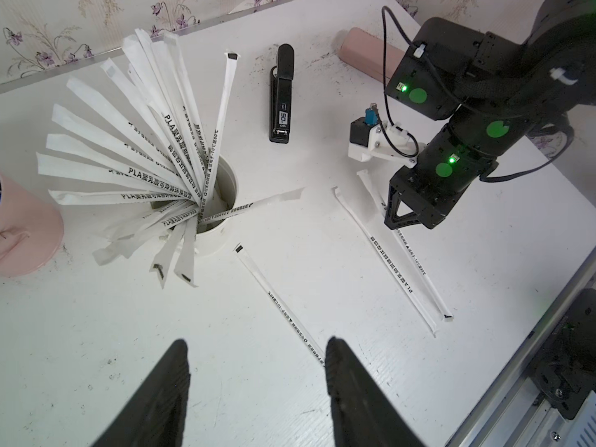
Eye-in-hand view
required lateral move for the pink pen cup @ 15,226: left
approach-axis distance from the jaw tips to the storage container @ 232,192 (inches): 8.7
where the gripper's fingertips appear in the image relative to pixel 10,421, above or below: above
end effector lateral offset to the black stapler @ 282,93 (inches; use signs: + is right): 1.2
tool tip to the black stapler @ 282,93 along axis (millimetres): 403
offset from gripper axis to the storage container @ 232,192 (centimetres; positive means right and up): -3.7, -5.1
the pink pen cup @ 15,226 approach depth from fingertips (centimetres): 16.7
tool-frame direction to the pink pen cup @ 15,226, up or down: down
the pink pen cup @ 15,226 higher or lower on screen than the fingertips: higher
